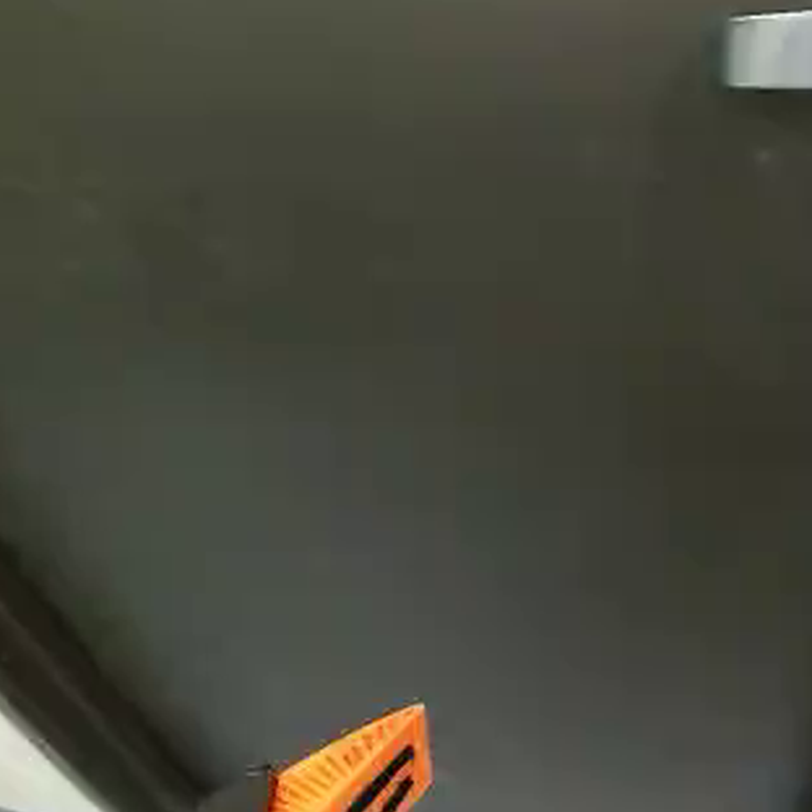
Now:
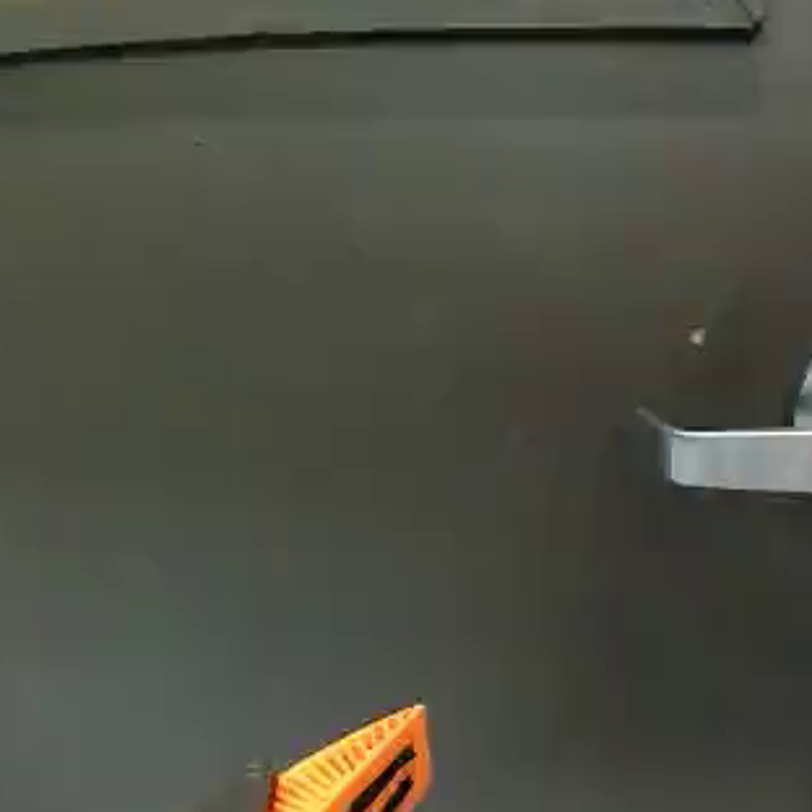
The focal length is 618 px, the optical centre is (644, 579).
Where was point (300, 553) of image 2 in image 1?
[360, 194]
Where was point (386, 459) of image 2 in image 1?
[445, 68]
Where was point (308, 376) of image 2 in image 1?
out of view
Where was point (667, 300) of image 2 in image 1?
out of view
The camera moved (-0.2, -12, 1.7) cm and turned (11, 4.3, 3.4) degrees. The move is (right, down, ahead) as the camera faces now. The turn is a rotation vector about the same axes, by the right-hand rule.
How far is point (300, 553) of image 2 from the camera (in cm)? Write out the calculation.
In image 1: (360, 194)
Lens distortion: small
Corrected for the turn = (360, 194) rotated by (-11, -4.3, -3.4) degrees = (313, 349)
Parallax in y = 349 - 553 = -204 px
Pixels from centre = 349 - 579 = -230 px
Depth = (focal length * move down - pixels from centre * move ahead) / parallax = (618 * (-12) - (-230) * 1.7) / (-204) = (-7416 - (-391)) / (-204) = -7025 / (-204) = 34.4 cm
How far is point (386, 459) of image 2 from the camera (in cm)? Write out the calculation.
In image 1: (445, 68)
Lens distortion: small
Corrected for the turn = (445, 68) rotated by (-11, -4.3, -3.4) degrees = (397, 244)
Parallax in y = 244 - 459 = -215 px
Pixels from centre = 244 - 579 = -335 px
Depth = (focal length * move down - pixels from centre * move ahead) / parallax = (618 * (-12) - (-335) * 1.7) / (-215) = (-7416 - (-569.5)) / (-215) = -6846.5 / (-215) = 31.8 cm
